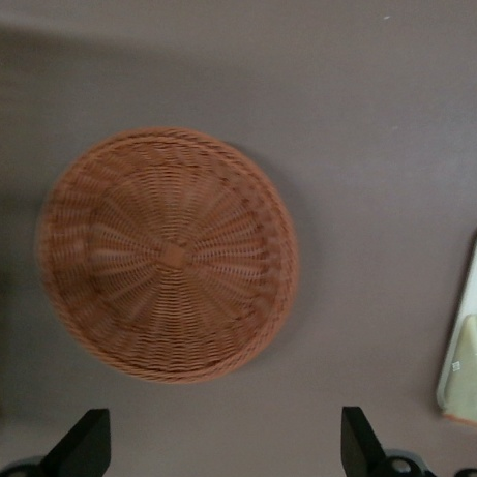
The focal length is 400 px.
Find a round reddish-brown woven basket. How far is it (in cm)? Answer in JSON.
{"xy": [169, 258], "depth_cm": 49.2}
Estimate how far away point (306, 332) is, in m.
0.521
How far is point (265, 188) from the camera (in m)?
0.430
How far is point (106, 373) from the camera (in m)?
0.537
